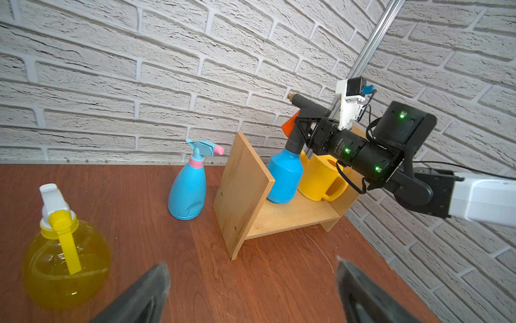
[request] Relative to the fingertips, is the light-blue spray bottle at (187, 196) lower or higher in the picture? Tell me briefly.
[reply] The light-blue spray bottle at (187, 196) is higher in the picture.
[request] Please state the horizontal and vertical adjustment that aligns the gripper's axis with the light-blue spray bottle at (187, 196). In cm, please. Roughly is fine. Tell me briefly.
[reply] Move 15 centimetres left and 15 centimetres down.
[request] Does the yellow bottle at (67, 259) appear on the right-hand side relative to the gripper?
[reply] No.
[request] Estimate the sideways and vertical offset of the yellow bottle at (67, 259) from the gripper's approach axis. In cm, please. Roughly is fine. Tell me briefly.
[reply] The gripper should go 20 centimetres left and 8 centimetres down.
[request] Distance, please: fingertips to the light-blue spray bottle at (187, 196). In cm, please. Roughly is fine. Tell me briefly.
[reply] Estimated at 34 centimetres.
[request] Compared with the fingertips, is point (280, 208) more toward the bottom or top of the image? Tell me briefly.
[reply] Point (280, 208) is closer to the top edge than the fingertips.
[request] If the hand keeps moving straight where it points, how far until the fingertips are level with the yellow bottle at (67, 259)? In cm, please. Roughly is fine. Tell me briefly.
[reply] I'd say 7 centimetres.
